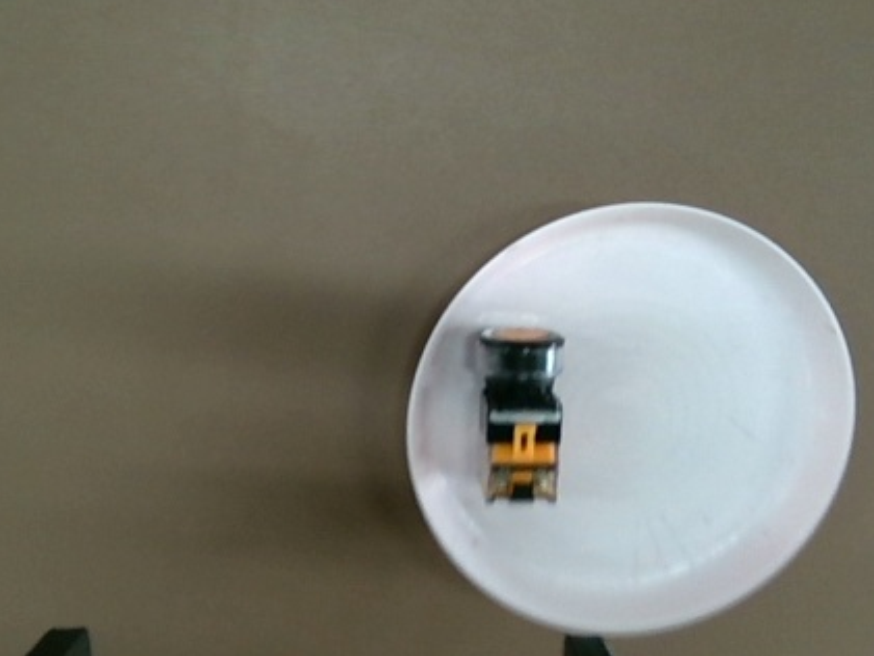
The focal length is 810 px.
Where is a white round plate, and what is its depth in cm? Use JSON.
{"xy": [702, 389], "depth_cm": 34.0}
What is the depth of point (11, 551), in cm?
35.8
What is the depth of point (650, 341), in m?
0.335
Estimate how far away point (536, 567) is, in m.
0.353
